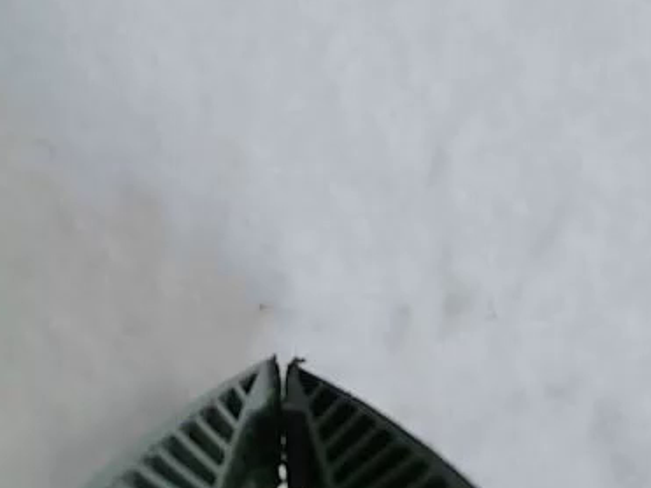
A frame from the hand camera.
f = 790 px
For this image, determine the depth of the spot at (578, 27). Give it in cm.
14.0 centimeters
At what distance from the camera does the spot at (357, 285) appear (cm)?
14.0 centimeters
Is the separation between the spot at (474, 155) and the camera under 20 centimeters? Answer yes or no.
yes
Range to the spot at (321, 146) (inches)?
5.5 inches
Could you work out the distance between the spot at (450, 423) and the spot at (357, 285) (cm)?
2.9 centimeters
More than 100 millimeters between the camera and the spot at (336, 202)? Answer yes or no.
yes
